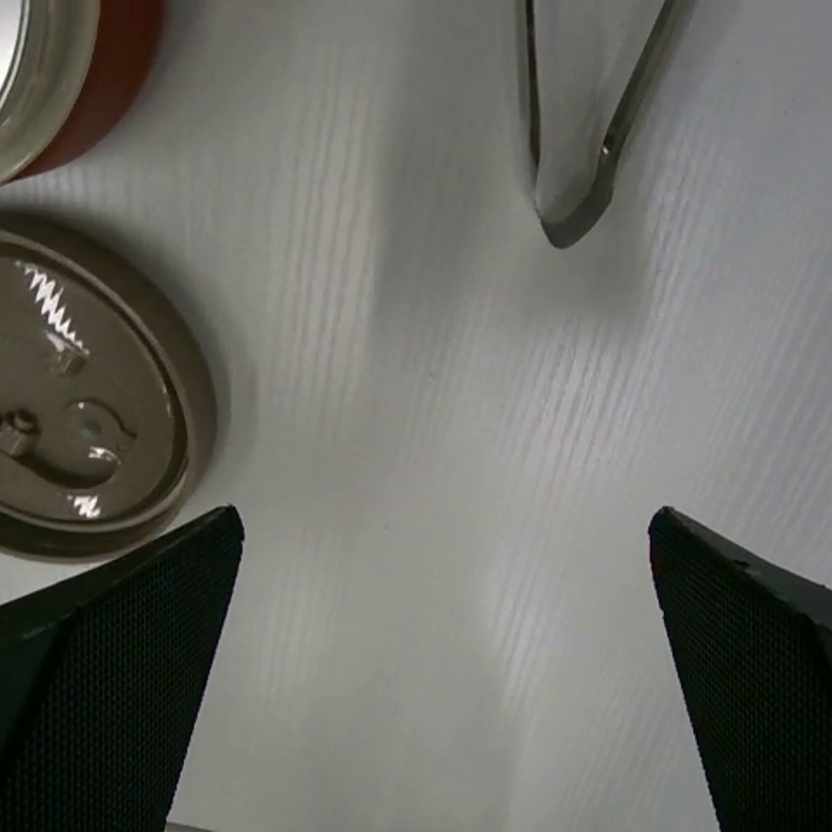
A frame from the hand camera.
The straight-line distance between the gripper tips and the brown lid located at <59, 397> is 14.6 centimeters.
